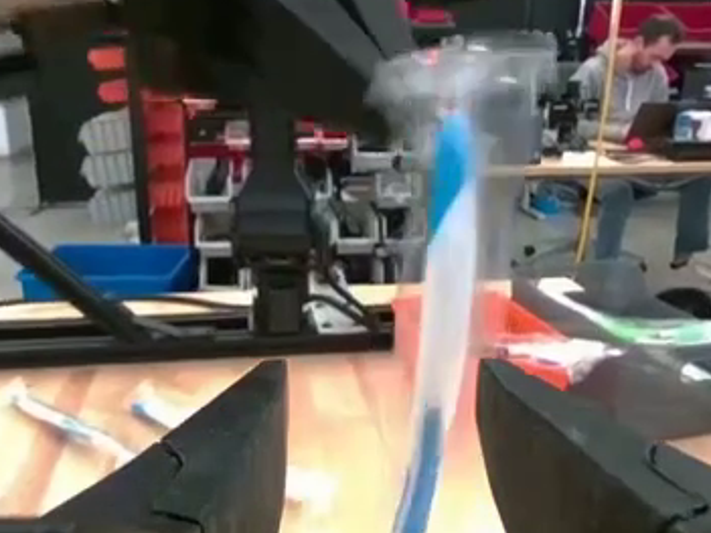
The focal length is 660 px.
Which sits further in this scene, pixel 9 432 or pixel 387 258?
pixel 387 258

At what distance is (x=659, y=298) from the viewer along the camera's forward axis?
0.66 m

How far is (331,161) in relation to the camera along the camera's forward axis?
2.29 meters

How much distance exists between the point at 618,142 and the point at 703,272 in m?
1.11

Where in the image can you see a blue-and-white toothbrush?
(432, 343)

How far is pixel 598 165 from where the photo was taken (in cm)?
228.7

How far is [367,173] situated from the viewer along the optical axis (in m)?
2.29

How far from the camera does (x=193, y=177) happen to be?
242.9cm

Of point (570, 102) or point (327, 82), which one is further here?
point (570, 102)

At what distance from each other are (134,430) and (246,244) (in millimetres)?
188

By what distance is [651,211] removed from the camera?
13.243 feet

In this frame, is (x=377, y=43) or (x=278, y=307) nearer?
(x=377, y=43)

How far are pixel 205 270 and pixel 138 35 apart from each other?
2335mm

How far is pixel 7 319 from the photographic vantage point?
2.087 ft

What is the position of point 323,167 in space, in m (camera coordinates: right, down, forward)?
(-0.117, -0.347, 2.296)

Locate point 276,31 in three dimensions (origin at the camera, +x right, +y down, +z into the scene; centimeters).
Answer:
(-1.7, -5.0, 13.8)

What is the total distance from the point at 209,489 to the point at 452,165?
0.07m

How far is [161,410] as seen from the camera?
1.689 feet
